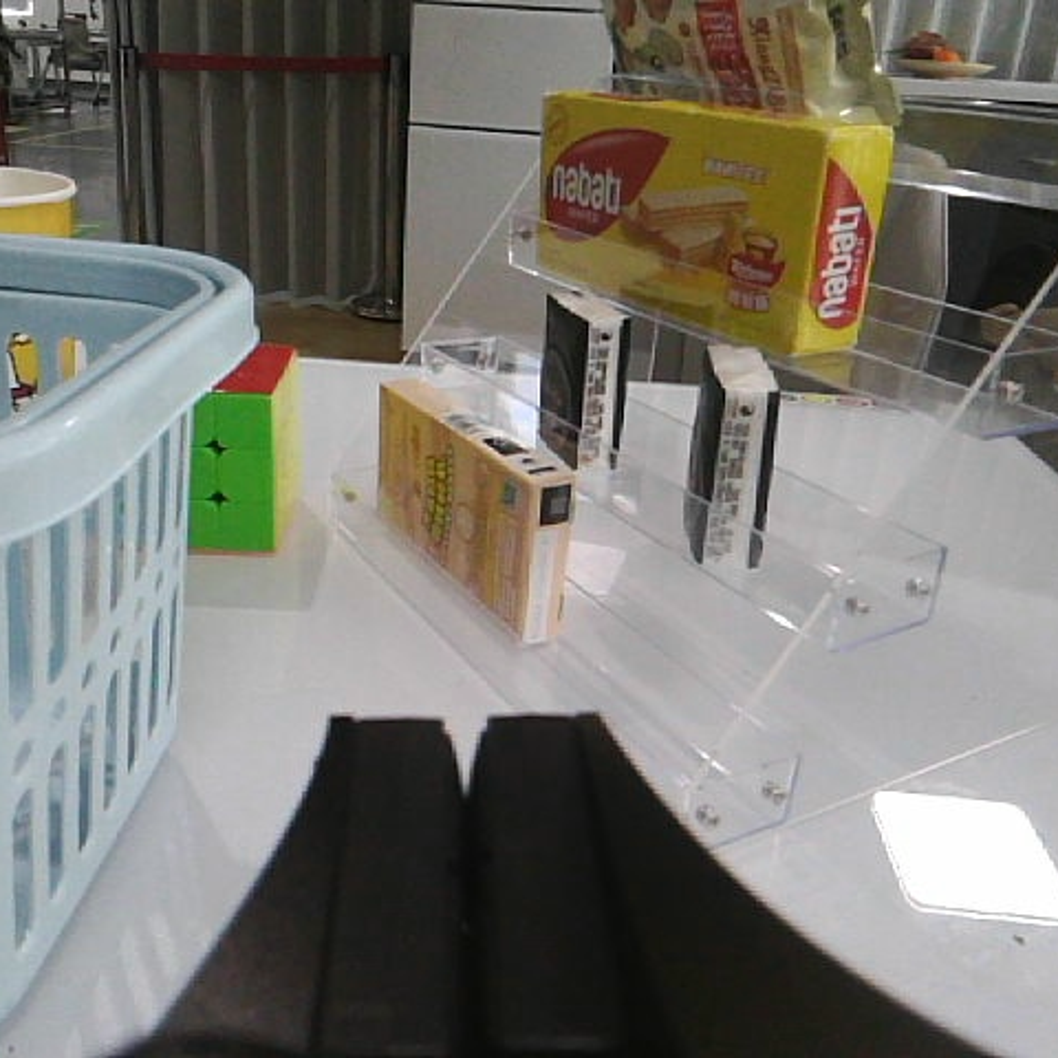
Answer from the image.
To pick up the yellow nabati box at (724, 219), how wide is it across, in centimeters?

9.0 cm

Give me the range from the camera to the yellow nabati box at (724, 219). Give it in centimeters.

46.4 cm

